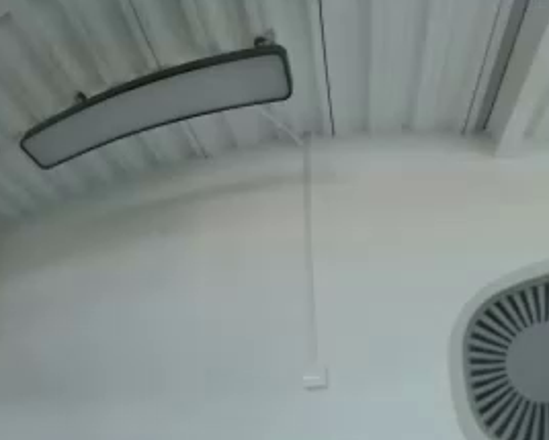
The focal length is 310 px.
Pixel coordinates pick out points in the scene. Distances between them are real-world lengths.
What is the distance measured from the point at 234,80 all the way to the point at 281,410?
1181mm

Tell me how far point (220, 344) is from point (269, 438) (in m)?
0.427

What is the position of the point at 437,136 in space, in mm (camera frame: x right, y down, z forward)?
(851, -523, 1637)

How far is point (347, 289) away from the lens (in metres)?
1.208

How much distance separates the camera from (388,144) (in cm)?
166.4

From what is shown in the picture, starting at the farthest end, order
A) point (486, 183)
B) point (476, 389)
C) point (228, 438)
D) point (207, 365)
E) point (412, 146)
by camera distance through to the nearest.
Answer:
point (412, 146) > point (486, 183) > point (207, 365) > point (228, 438) > point (476, 389)

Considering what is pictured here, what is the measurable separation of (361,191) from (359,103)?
18.90 inches

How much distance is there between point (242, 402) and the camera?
1.063 metres

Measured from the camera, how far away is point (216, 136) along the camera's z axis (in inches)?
73.02

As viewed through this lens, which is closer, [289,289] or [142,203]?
[289,289]

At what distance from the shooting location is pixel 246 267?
4.636 feet

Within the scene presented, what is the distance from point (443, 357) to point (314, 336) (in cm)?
50.5

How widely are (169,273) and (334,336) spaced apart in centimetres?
85.3

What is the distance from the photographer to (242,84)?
1.202 meters

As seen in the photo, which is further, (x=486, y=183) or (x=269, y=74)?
(x=486, y=183)

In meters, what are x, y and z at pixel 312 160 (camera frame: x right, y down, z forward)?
(0.186, -0.312, 1.707)

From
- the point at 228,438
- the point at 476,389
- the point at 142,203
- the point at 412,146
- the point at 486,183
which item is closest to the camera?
the point at 476,389

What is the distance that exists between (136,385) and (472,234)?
5.300 feet

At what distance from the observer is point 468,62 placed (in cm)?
133.1

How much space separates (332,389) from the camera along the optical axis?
984 mm

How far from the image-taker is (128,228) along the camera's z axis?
1.813 metres

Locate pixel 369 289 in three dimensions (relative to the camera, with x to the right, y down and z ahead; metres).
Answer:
(0.366, 0.265, 1.178)

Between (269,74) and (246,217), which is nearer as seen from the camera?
(269,74)
